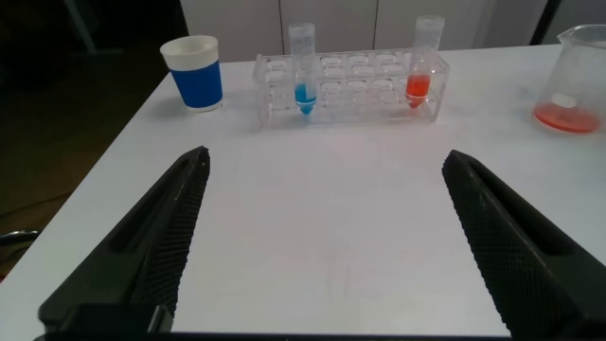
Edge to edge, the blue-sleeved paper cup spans 0.065 m.
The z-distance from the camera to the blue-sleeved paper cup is 0.431 m.
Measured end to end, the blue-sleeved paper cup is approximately 0.106 m.
